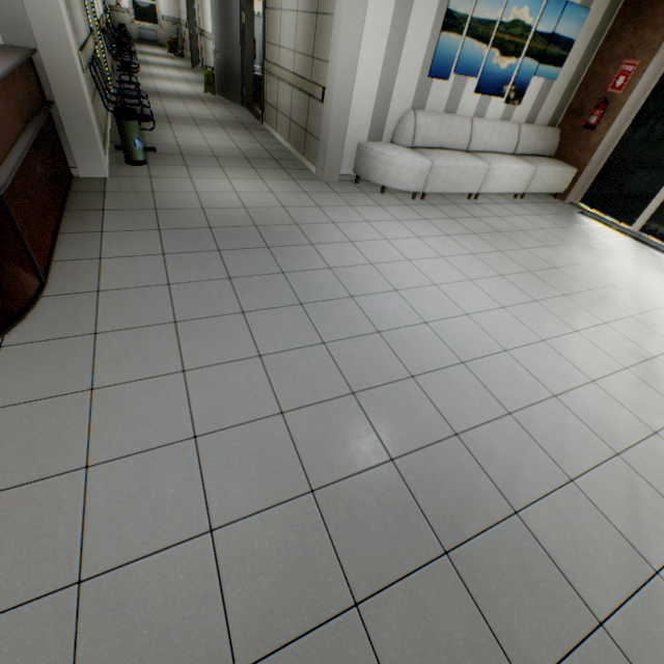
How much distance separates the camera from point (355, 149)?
17.3 ft

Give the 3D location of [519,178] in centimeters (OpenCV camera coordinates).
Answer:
(336, -274, 595)

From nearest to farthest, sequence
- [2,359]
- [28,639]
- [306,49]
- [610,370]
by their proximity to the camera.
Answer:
[28,639] < [2,359] < [610,370] < [306,49]

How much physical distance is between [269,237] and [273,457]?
258 centimetres

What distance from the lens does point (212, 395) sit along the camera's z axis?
2.05 m

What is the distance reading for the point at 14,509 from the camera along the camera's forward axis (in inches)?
57.5

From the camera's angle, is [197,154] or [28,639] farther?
[197,154]

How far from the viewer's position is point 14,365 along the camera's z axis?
1.99 meters

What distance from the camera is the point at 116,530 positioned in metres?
1.46

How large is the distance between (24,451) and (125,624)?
38.6 inches

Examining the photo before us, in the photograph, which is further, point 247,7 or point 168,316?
point 247,7

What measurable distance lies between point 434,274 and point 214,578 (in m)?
3.24

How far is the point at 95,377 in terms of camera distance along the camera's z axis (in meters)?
2.02

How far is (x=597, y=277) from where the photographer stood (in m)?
4.28

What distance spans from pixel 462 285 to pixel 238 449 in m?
2.83

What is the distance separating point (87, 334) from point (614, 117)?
8442 mm

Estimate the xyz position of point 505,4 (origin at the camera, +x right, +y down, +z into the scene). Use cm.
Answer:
(250, -470, 477)

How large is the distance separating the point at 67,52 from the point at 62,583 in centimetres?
462

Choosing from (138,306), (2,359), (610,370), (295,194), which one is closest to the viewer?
(2,359)

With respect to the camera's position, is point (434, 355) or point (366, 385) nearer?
point (366, 385)

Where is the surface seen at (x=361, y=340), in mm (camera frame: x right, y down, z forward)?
(236, 70, 2650)

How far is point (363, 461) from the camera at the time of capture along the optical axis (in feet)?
6.21

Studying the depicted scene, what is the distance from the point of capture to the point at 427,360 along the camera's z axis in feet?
8.54
